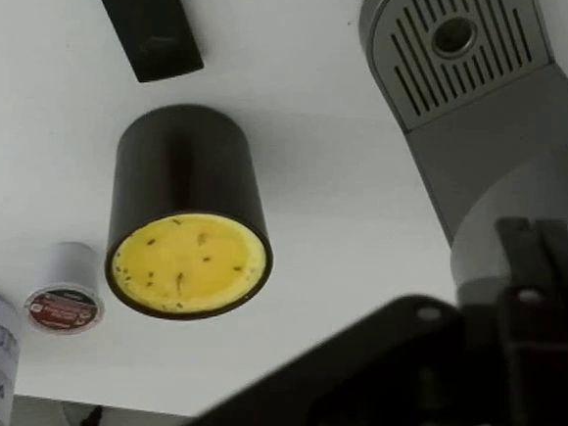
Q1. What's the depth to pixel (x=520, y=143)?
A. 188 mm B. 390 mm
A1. B. 390 mm

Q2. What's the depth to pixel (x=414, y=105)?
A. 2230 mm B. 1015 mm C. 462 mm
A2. C. 462 mm

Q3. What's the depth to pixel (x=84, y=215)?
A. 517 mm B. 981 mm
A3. A. 517 mm

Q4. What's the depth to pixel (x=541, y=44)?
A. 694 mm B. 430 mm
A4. B. 430 mm

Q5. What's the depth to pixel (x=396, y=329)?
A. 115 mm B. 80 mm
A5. A. 115 mm

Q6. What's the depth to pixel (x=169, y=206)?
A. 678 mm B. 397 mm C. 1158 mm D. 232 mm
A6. B. 397 mm

